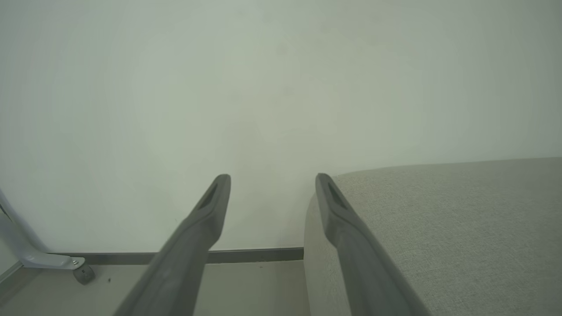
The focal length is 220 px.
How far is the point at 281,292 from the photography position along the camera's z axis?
0.576m

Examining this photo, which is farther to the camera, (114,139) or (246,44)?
(114,139)

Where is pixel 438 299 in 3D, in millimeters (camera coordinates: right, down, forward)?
(145, 117, 193)

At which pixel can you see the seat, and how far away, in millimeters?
[439,219], 275 millimeters

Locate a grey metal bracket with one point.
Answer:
(44,260)

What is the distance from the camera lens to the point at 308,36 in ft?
1.303

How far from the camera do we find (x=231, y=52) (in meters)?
0.413

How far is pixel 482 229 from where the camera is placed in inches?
9.83

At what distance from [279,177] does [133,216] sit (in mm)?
434

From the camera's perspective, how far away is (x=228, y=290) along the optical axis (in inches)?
23.21

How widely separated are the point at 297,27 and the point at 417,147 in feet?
1.201

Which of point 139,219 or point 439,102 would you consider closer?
point 439,102

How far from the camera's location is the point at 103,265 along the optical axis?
0.675 meters

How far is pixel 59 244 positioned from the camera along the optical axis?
25.71 inches

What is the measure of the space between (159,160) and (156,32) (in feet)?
0.898

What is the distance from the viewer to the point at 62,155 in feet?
1.698

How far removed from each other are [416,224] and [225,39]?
1.462 feet

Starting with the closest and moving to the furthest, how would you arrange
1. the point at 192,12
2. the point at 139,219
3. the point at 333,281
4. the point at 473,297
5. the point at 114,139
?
the point at 473,297, the point at 333,281, the point at 192,12, the point at 114,139, the point at 139,219

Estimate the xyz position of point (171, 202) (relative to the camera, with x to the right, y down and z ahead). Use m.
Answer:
(-0.300, 0.075, 0.574)
